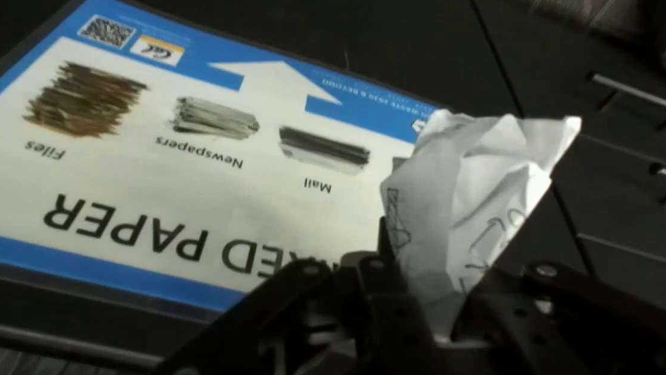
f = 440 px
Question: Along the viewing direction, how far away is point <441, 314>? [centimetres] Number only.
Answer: 12.5

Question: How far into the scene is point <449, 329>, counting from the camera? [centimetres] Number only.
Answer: 12.5

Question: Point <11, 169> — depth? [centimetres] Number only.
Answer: 19.3

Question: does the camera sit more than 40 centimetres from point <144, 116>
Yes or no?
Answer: no

